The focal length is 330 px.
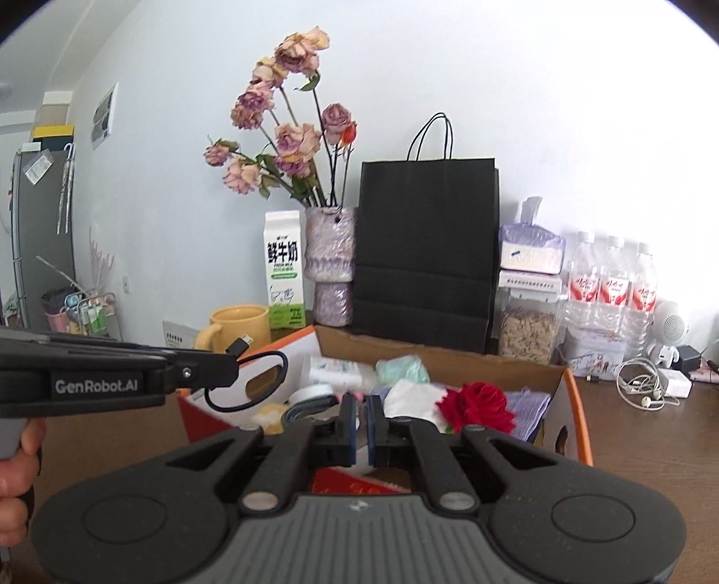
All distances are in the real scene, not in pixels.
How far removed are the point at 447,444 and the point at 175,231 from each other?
4.091 feet

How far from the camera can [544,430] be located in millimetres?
310

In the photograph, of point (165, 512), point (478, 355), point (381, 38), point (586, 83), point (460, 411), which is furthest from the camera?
point (381, 38)

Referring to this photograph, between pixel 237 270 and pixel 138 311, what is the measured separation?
32.29 inches

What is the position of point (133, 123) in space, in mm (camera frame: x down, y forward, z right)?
(-941, 1081, -1068)

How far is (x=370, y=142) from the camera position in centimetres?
64.4

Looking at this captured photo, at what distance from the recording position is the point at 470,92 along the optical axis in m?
0.518

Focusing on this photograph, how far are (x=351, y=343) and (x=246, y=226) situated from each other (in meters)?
0.619

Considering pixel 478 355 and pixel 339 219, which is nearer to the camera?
pixel 478 355

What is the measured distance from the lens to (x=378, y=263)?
1.969ft

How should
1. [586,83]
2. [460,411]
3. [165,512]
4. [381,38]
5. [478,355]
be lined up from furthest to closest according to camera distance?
[381,38]
[586,83]
[478,355]
[460,411]
[165,512]

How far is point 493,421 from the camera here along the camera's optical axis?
0.212 m

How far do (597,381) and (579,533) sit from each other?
50.6 centimetres

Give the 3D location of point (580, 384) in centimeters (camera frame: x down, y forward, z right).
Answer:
(9.0, 41.6, 32.8)

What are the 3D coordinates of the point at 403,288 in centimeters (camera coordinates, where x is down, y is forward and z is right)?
(-6.3, 58.5, 7.5)

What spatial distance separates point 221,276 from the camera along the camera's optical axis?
97.2 centimetres

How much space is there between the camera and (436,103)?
0.557 m

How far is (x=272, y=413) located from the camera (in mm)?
270

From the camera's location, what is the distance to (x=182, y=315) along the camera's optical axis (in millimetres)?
1137

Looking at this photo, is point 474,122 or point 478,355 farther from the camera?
point 474,122

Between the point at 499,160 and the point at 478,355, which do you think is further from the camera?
the point at 499,160

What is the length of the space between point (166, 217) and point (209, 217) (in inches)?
11.59

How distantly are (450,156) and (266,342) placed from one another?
47.4 cm
